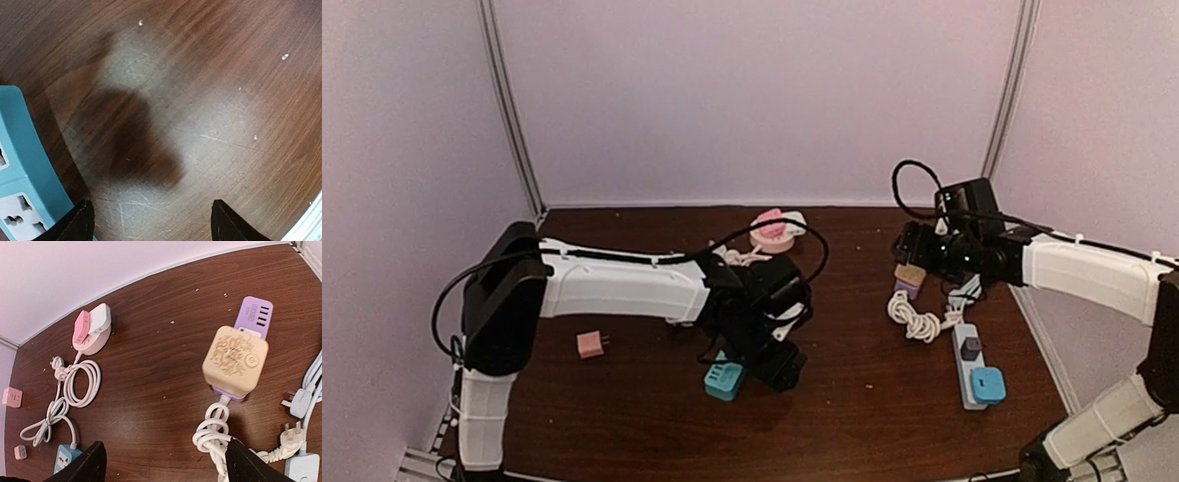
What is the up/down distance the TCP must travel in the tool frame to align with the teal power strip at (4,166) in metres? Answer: 0.027 up
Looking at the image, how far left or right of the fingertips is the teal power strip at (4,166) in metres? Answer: 0.083 to the left
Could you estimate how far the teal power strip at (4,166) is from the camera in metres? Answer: 0.079
